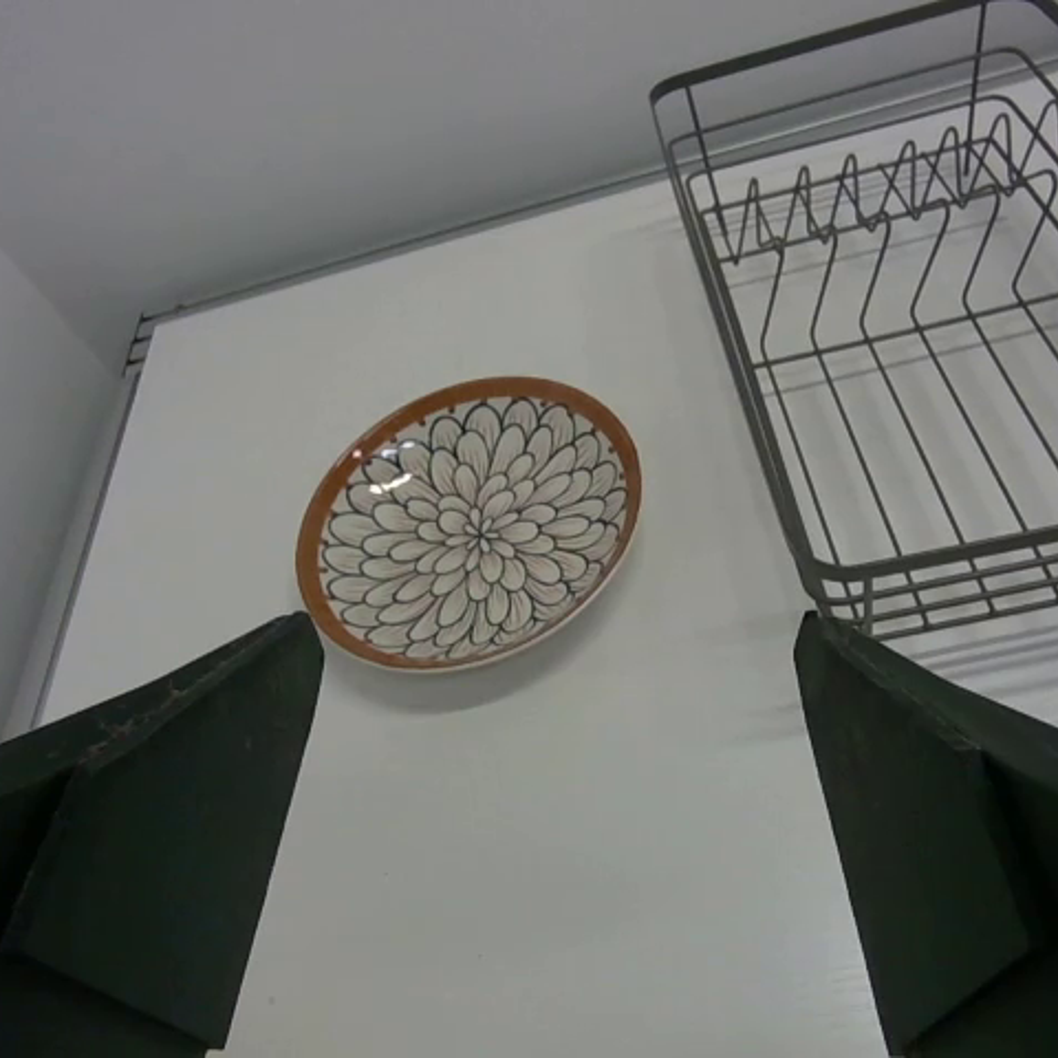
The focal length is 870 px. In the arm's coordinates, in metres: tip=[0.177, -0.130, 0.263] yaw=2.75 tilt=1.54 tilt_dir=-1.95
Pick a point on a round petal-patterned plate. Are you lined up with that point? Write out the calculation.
Round petal-patterned plate: pixel (479, 516)
Spot straight below the gripper: (694, 967)
Gap right in the image ≈ -0.109 m
Gap up in the image ≈ 0.251 m
Image right, in the arm's axes = (cos(yaw), sin(yaw)) = (cos(2.75), sin(2.75)) = (-0.924, 0.382)
Image up, in the arm's axes = (-sin(yaw), cos(yaw)) = (-0.382, -0.924)
Move = gap right * image right + gap up * image up = -0.109 * (-0.924, 0.382) + 0.251 * (-0.382, -0.924) = (0.005, -0.274) m
Target = tip + move = (0.177, -0.130) + (0.005, -0.274) = (0.182, -0.404) m
Length of the move = sqrt(0.005^2 + (-0.274)^2) = 0.274 m
Lined up (within 0.02 m)? 0.274 >= 0.02, so no
